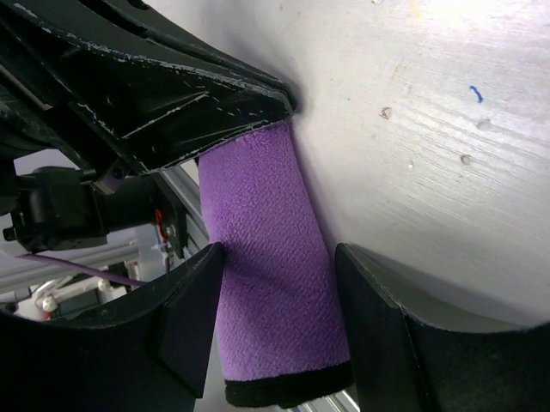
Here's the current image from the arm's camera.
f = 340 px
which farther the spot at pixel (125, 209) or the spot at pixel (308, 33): spot at pixel (125, 209)
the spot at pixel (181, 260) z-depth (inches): 16.1
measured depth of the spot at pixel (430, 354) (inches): 2.2
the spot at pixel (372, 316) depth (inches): 3.6
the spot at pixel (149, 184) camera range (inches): 15.9
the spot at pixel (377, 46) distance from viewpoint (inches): 4.4
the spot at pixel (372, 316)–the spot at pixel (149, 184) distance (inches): 14.4
